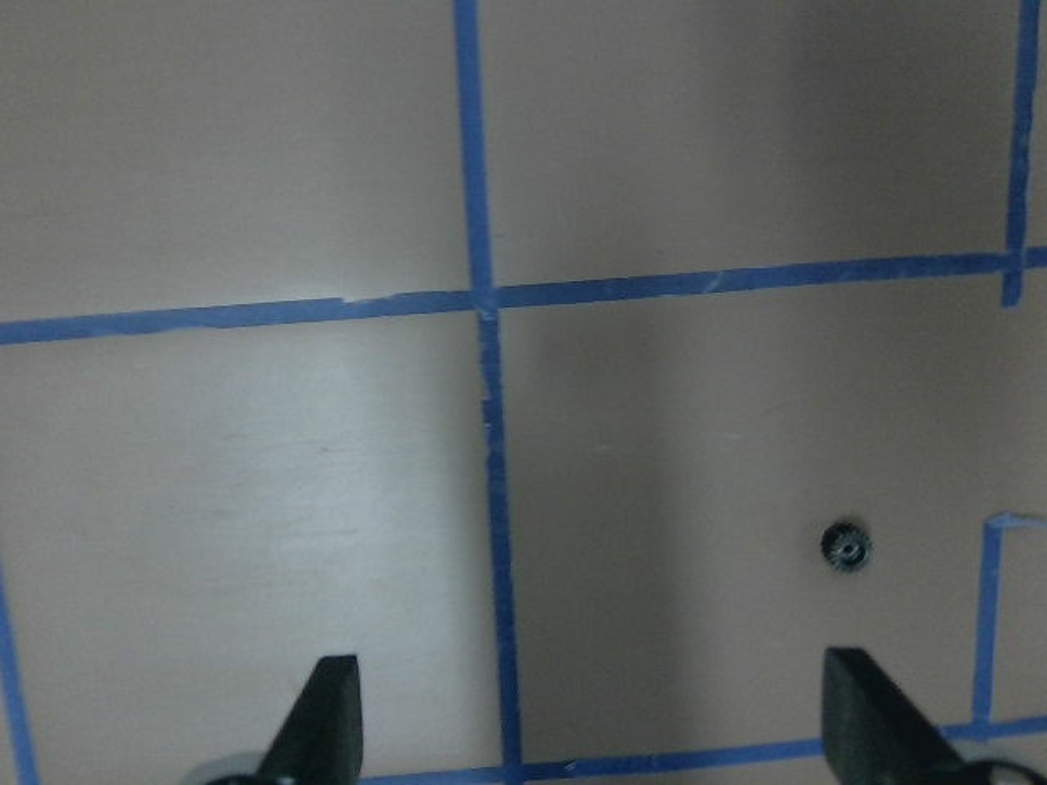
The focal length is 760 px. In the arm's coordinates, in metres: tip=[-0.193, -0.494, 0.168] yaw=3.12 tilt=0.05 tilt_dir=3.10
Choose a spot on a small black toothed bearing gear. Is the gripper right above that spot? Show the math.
Small black toothed bearing gear: pixel (844, 540)
Going straight down, the gripper lands at: (538, 469)
Error right in the image: about 0.148 m
Error up in the image: about -0.040 m
Image right, in the arm's axes = (cos(yaw), sin(yaw)) = (cos(3.12), sin(3.12)) = (-1.000, 0.022)
Image up, in the arm's axes = (-sin(yaw), cos(yaw)) = (-0.022, -1.000)
Move = error right * image right + error up * image up = 0.148 * (-1.000, 0.022) + (-0.040) * (-0.022, -1.000) = (-0.147, 0.043) m
Target = tip + move = (-0.193, -0.494) + (-0.147, 0.043) = (-0.340, -0.451) m
Distance to move = sqrt((-0.147)^2 + 0.043^2) = 0.153 m
Lined up (within 0.02 m)? 0.153 >= 0.02, so no
